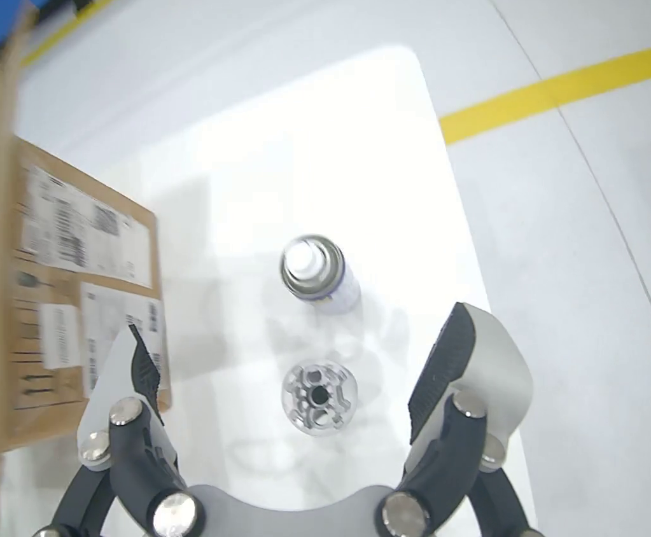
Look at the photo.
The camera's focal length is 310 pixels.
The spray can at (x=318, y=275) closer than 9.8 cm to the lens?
No.
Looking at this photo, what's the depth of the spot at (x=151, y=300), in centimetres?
31.9 cm.
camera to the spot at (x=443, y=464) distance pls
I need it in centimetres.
6.8 cm.
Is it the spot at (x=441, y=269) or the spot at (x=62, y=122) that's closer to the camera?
The spot at (x=441, y=269).
